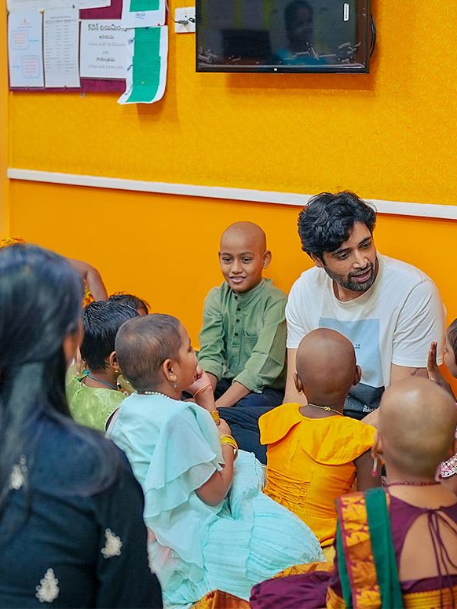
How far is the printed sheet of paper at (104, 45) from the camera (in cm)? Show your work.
Edges: (104, 19), (104, 78)
True size ≈ 30.4 cm
Size in pixels = 78 − 19 = 59 px
Focal length ≈ 880 px
Depth = focal length × true size / size in pixels = 880 × 30.4 / 59 = 453.4 cm
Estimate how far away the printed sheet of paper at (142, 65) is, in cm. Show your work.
Edges: (151, 27), (140, 103)
True size ≈ 37.8 cm
Size in pixels = √((151 − 140)² + (103 − 27)²) = 77 px
Depth = focal length × true size / size in pixels = 880 × 37.8 / 77 = 432.0 cm
